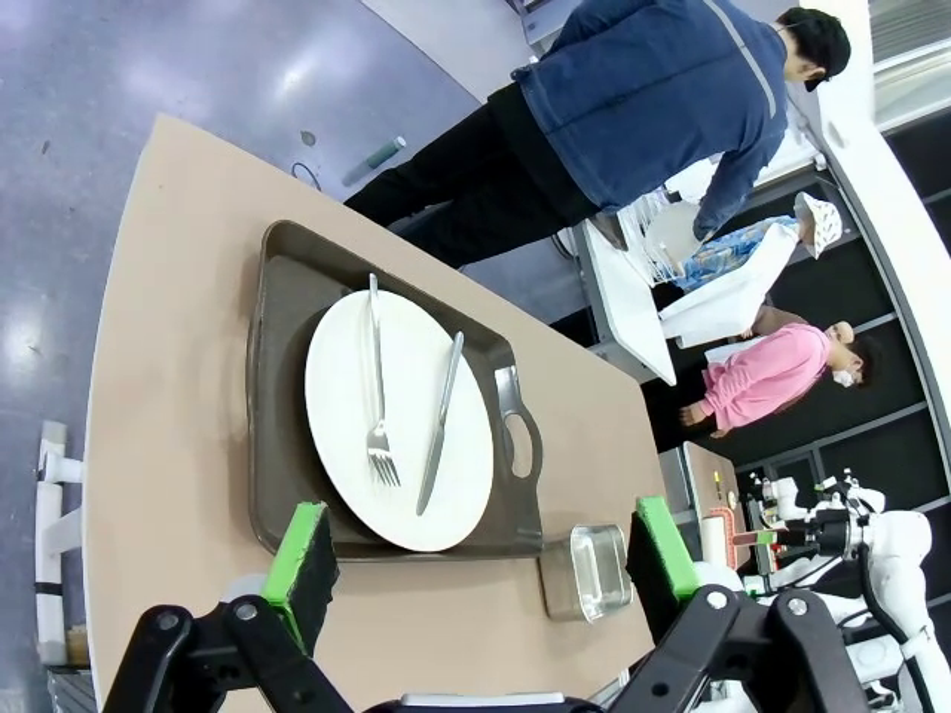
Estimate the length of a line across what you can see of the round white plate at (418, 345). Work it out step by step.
Real size: about 24.9 cm
Edges: (349, 296), (449, 547)
Size in the image = sqrt((449 - 349)^2 + (547 - 296)^2) = 270 px
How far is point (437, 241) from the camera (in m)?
1.29
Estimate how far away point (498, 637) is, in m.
0.52
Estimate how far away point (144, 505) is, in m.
0.29
